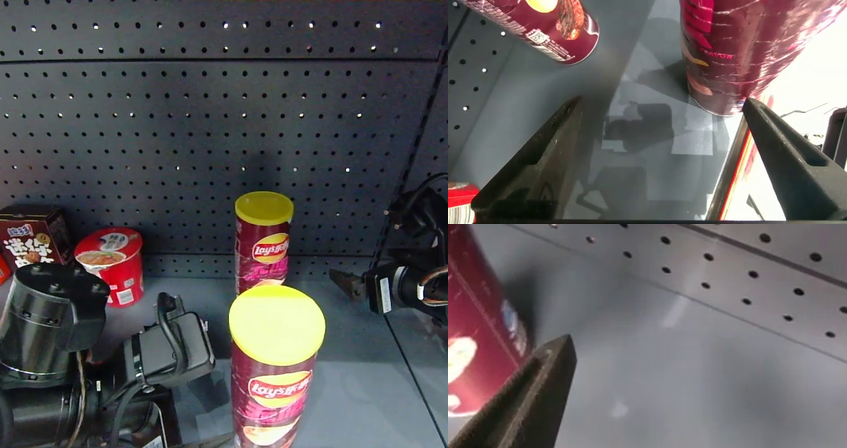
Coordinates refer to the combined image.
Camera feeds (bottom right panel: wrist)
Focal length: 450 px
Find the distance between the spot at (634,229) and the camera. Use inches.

10.0 inches.

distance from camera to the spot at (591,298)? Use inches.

11.4 inches.

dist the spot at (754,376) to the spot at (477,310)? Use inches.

5.9 inches.

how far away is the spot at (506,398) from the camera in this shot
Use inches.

3.8 inches.

